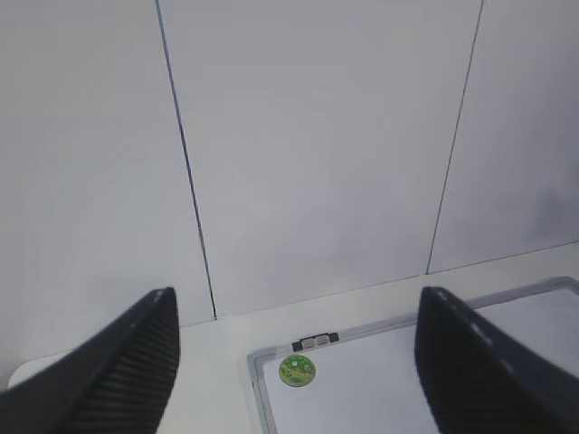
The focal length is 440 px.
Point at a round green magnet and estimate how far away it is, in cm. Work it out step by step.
Location: (296, 368)
Opposite edges: (279, 370), (315, 370)
Size in the image = 315 − 279 = 36 px
True size ≈ 5.4 cm
Depth = focal length × true size / size in the image = 440 × 5.4 / 36 = 66.0 cm
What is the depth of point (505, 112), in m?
0.677
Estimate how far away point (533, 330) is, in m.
0.721
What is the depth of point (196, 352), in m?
0.710
